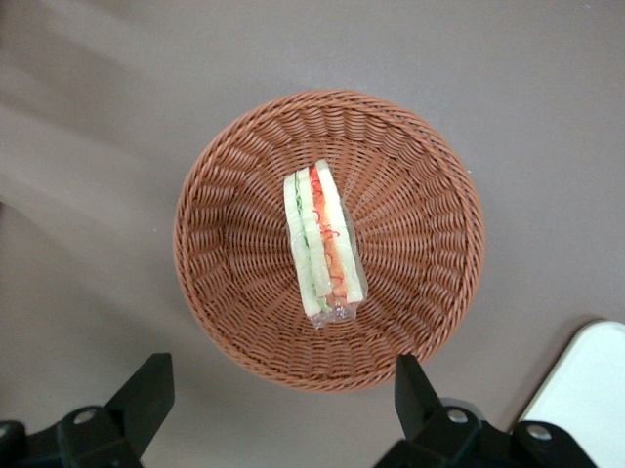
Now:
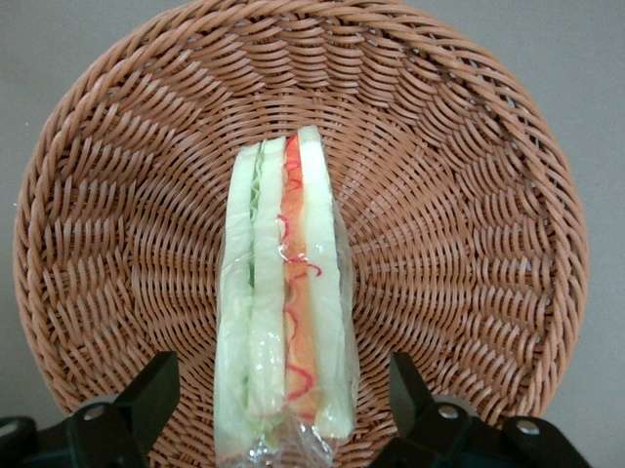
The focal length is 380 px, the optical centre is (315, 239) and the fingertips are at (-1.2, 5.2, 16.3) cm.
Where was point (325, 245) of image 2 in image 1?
[339, 221]
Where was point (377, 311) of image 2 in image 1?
[376, 257]
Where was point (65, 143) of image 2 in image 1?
[196, 191]
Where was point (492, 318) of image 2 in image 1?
[443, 250]
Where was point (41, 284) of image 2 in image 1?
[190, 268]
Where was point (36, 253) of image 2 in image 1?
[187, 252]
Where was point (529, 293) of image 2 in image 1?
[457, 233]
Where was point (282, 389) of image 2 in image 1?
[330, 285]
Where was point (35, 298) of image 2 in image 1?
[189, 276]
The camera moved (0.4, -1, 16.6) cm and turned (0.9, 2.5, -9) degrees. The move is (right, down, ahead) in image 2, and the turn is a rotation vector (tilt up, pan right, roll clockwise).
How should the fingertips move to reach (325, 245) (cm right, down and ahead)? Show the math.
Match in image 1: (339, 221)
Lens distortion: small
Without the rotation = (339, 221) rotated by (-0.9, -2.5, 9) degrees = (324, 230)
Disparity in y = 230 - 245 = -15 px
Pixels from centre = 230 - 239 = -9 px
Depth = (focal length · move down - pixels from centre · move ahead) / disparity = (380 · (-1) - (-9) · 16.6) / (-15) = (-380 - (-149.4)) / (-15) = -230.6 / (-15) = 15.4 cm
Right of the camera = (x - centre x) · depth / focal length = (325 - 315) · 15.4 / 380 = 0.4 cm
Down from the camera = (y - centre y) · depth / focal length = (245 - 239) · 15.4 / 380 = 0.2 cm
Offset = (right, down, depth) - fingertips = (0.4, 0.2, 15.4) - (-1.2, 5.2, 16.3) = (1.6, -5.0, -0.9) cm
Between the fingers? no
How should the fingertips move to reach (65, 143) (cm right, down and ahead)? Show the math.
Match in image 1: (196, 191)
Lens distortion: small
Without the rotation = (196, 191) rotated by (-0.9, -2.5, 9) degrees = (187, 177)
Disparity in x = 187 - 65 = 122 px
Pixels from centre = 187 - 315 = -128 px
Depth = (focal length · move right - pixels from centre · move ahead) / disparity = (380 · 0.4 - (-128) · 16.6) / 122 = (152 - (-2124.8)) / 122 = 2276.8 / 122 = 18.7 cm
Right of the camera = (x - centre x) · depth / focal length = (65 - 315) · 18.7 / 380 = -12.3 cm
Down from the camera = (y - centre y) · depth / focal length = (143 - 239) · 18.7 / 380 = -4.7 cm
Offset = (right, down, depth) - fingertips = (-12.3, -4.7, 18.7) - (-1.2, 5.2, 16.3) = (-11.1, -9.9, 2.4) cm
Between the fingers? no
